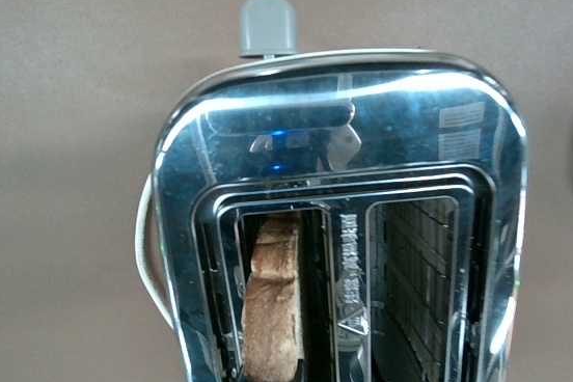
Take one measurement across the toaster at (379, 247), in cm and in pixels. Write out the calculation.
True size ≈ 15.3 cm
Edges: (157, 216), (518, 268)
Size in pixels = sqrt((518 - 157)^2 + (268 - 216)^2) = 365 px
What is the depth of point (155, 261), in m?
0.35
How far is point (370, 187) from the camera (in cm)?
15.4
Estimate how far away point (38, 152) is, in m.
0.32
